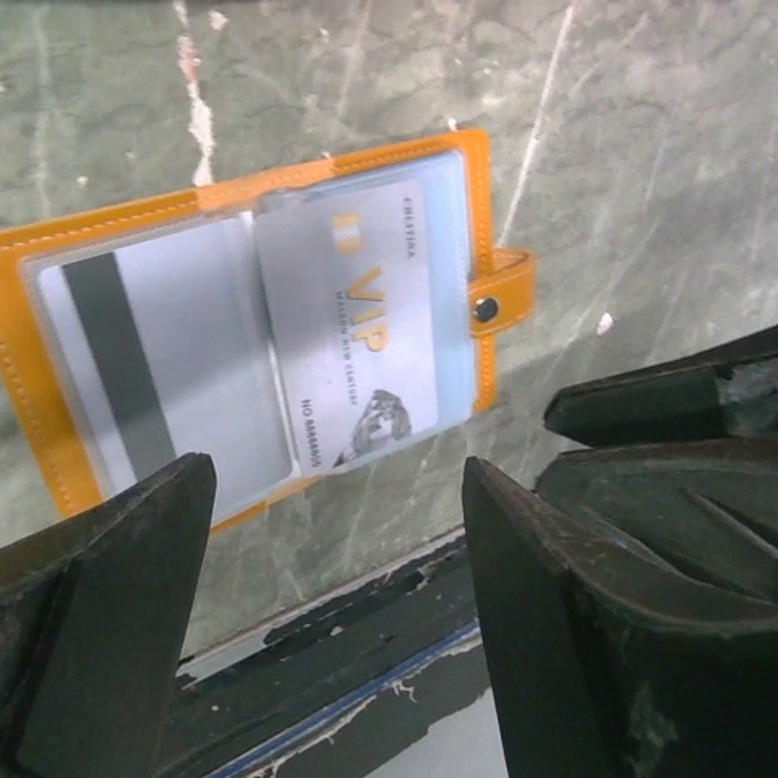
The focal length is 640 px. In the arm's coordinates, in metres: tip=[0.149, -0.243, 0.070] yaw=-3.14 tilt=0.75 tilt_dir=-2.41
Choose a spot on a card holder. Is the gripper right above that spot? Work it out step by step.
Card holder: pixel (292, 323)
Spot straight below the gripper: (267, 399)
Error right in the picture ≈ 0.009 m
Error up in the picture ≈ 0.023 m
Picture right, in the arm's axes = (cos(yaw), sin(yaw)) = (cos(-3.14), sin(-3.14)) = (-1.000, -0.002)
Picture up, in the arm's axes = (-sin(yaw), cos(yaw)) = (0.002, -1.000)
Move = error right * picture right + error up * picture up = 0.009 * (-1.000, -0.002) + 0.023 * (0.002, -1.000) = (-0.009, -0.023) m
Goal = tip + move = (0.149, -0.243) + (-0.009, -0.023) = (0.140, -0.266) m
Distance to move = sqrt((-0.009)^2 + (-0.023)^2) = 0.025 m
Lined up (within 0.02 m)? 0.025 >= 0.02, so no
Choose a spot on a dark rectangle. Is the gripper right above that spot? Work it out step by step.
Dark rectangle: pixel (94, 279)
Spot straight below the gripper: (267, 399)
Error right in the picture ≈ -0.042 m
Error up in the picture ≈ 0.042 m
Picture right, in the arm's axes = (cos(yaw), sin(yaw)) = (cos(-3.14), sin(-3.14)) = (-1.000, -0.002)
Picture up, in the arm's axes = (-sin(yaw), cos(yaw)) = (0.002, -1.000)
Move = error right * picture right + error up * picture up = -0.042 * (-1.000, -0.002) + 0.042 * (0.002, -1.000) = (0.042, -0.042) m
Goal = tip + move = (0.149, -0.243) + (0.042, -0.042) = (0.191, -0.285) m
Distance to move = sqrt(0.042^2 + (-0.042)^2) = 0.059 m
Lined up (within 0.02 m)? 0.059 >= 0.02, so no
